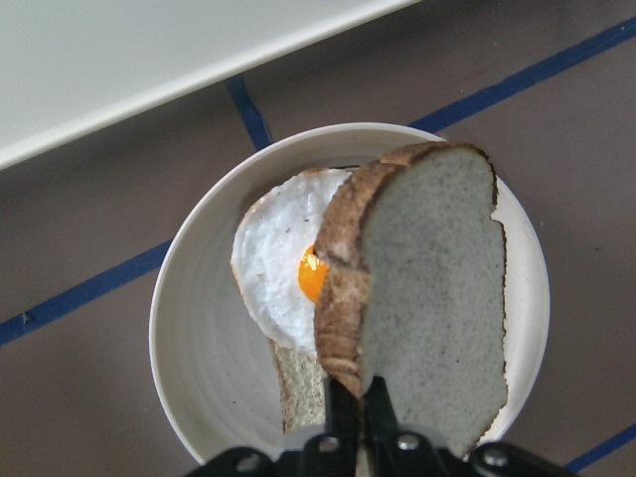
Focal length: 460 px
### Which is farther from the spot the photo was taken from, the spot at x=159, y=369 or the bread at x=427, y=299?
spot at x=159, y=369

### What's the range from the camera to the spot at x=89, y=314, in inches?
9

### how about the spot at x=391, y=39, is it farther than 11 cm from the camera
yes

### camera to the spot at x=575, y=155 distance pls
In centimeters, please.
26

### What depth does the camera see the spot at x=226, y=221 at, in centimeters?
21

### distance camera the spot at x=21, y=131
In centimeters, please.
20

